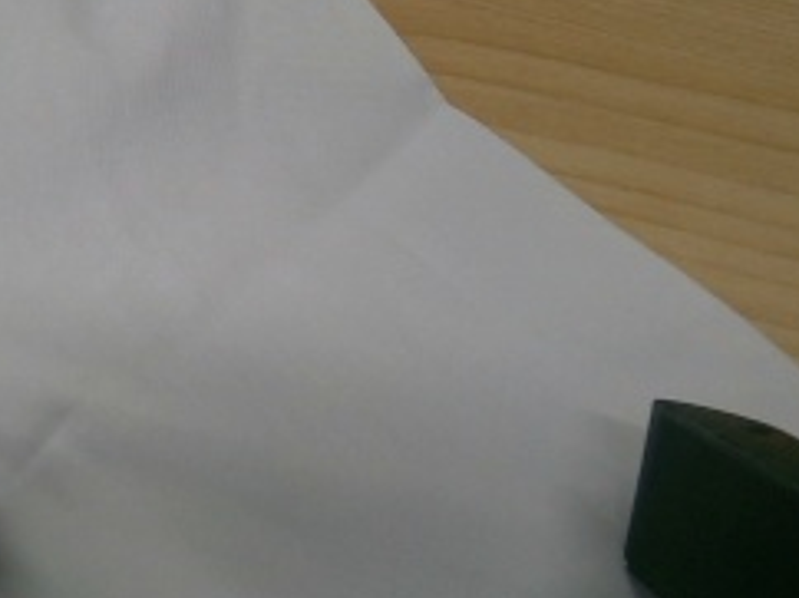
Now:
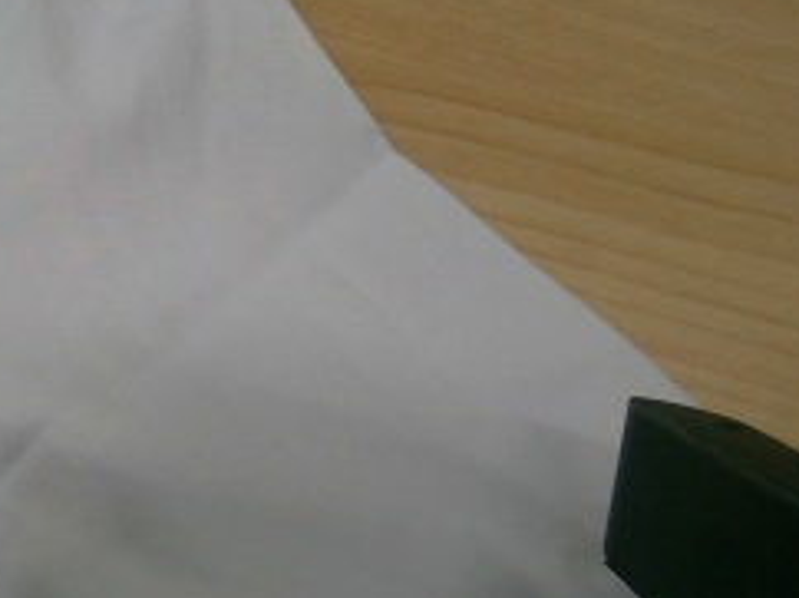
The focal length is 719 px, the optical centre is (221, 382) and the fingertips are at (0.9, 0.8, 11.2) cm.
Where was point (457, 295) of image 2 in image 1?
[528, 259]
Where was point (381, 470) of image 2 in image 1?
[448, 456]
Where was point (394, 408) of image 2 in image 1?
[462, 385]
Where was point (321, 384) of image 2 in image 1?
[378, 360]
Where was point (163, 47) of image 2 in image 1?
out of view
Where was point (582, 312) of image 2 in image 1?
[671, 274]
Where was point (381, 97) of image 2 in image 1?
[429, 47]
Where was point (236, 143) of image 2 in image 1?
[274, 97]
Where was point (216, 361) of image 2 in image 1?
[259, 335]
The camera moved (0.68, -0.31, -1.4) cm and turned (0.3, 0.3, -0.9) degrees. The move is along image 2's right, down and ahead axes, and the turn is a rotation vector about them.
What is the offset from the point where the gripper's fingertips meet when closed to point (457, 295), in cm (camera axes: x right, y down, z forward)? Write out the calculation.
Match in image 1: (528, 259)
Lens distortion: small
With the camera's turn undone = (528, 259) rotated by (-0.3, -0.3, 0.9) degrees = (525, 268)
Disparity in x = 525 − 457 = 68 px
Pixels from centre = 525 − 221 = 304 px
Depth = (focal length × move right − pixels from centre × move ahead) / disparity = (719 × 0.68 − 304 × (-1.4)) / 68 = (488.92 − (-425.6)) / 68 = 914.52 / 68 = 13.4 cm
Right of the camera = (x − centre x) × depth / focal length = (457 − 221) × 13.4 / 719 = 4.4 cm
Down from the camera = (y − centre y) × depth / focal length = (295 − 382) × 13.4 / 719 = -1.6 cm
Offset = (right, down, depth) − fingertips = (4.4, -1.6, 13.4) − (0.9, 0.8, 11.2) = (3.5, -2.4, 2.2) cm
Between the fingers? no
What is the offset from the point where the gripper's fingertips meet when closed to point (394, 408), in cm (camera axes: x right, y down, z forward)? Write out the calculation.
Match in image 1: (462, 385)
Lens distortion: small
With the camera's turn undone = (462, 385) rotated by (-0.3, -0.3, 0.9) degrees = (458, 393)
Disparity in x = 458 − 394 = 64 px
Pixels from centre = 458 − 221 = 237 px
Depth = (focal length × move right − pixels from centre × move ahead) / disparity = (719 × 0.68 − 237 × (-1.4)) / 64 = (488.92 − (-331.8)) / 64 = 820.72 / 64 = 12.8 cm
Right of the camera = (x − centre x) × depth / focal length = (394 − 221) × 12.8 / 719 = 3.1 cm
Down from the camera = (y − centre y) × depth / focal length = (408 − 382) × 12.8 / 719 = 0.5 cm
Offset = (right, down, depth) − fingertips = (3.1, 0.5, 12.8) − (0.9, 0.8, 11.2) = (2.2, -0.3, 1.6) cm
Between the fingers? no
